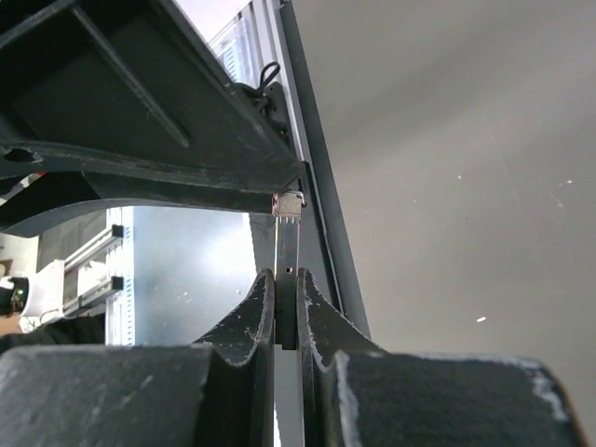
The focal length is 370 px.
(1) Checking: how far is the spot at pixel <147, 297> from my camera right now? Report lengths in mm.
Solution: About 712 mm.
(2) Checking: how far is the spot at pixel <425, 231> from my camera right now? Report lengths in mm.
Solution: About 388 mm.
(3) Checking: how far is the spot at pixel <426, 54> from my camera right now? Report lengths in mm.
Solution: About 422 mm.
